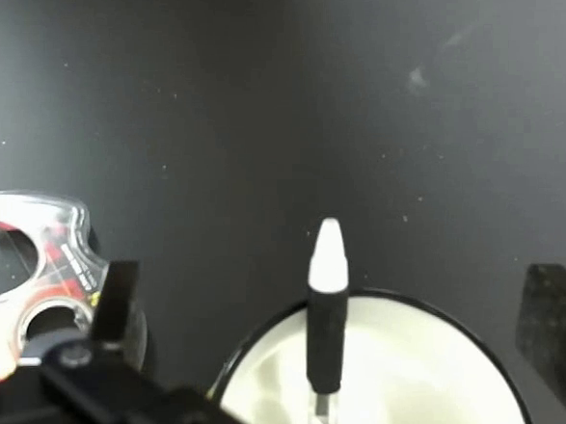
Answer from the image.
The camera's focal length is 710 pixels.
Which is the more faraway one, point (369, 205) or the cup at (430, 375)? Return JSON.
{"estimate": "point (369, 205)"}

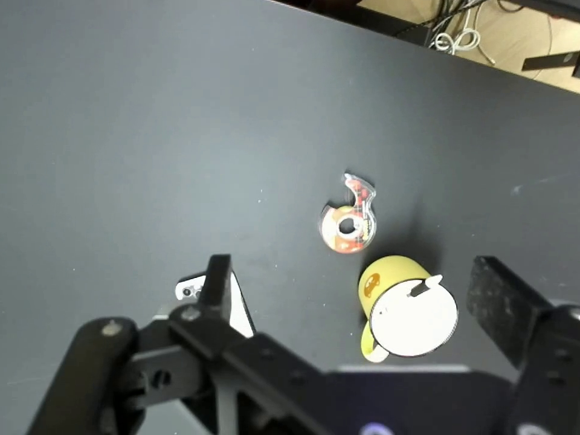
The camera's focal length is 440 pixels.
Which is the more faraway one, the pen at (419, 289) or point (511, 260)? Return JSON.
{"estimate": "point (511, 260)"}

